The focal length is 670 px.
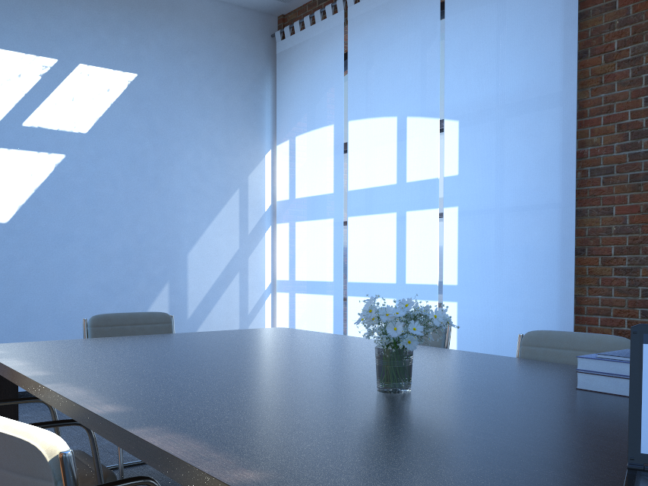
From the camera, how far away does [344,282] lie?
7389 millimetres

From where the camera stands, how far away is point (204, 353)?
302cm

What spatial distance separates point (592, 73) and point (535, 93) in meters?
0.41

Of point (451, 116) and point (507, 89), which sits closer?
point (507, 89)

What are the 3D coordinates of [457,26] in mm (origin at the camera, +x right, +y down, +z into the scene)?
(1054, -1694, 5384)

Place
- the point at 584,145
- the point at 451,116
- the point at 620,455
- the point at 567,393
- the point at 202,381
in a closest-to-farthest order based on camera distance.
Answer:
the point at 620,455 < the point at 567,393 < the point at 202,381 < the point at 584,145 < the point at 451,116

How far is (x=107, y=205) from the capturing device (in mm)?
6523

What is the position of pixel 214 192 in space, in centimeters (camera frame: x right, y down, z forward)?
(-115, -53, 718)

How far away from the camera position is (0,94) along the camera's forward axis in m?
6.02

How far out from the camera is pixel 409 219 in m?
5.76

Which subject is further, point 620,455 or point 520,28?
point 520,28

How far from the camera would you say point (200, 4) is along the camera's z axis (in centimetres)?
717

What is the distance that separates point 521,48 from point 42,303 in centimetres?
458

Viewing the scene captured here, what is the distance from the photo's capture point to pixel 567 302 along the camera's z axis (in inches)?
176

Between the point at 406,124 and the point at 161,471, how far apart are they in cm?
479

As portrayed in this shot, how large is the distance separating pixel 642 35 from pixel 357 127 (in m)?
2.74

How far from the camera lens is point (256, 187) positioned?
748cm

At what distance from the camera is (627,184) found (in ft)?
13.9

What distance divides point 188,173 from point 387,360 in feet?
17.5

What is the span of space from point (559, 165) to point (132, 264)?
410 centimetres

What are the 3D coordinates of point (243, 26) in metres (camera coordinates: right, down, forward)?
(-0.86, -2.33, 7.46)

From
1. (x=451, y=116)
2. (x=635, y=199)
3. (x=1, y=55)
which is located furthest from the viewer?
(x=1, y=55)

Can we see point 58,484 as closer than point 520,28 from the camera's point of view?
Yes
